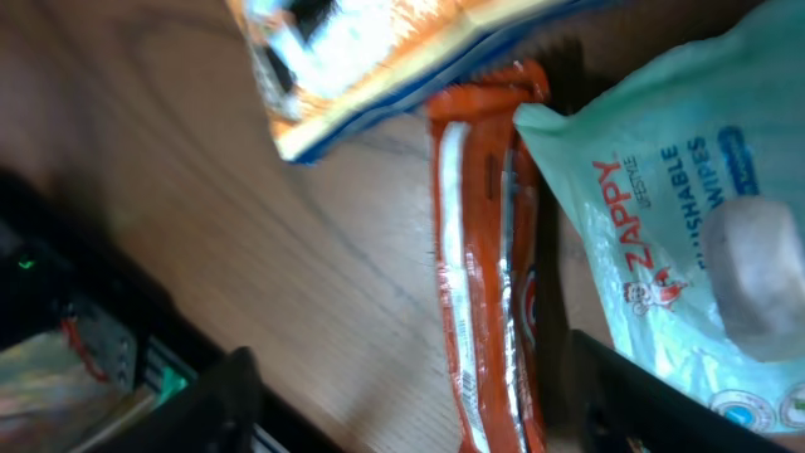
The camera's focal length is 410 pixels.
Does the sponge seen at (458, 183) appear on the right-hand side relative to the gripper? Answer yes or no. No sponge in view, so I can't say.
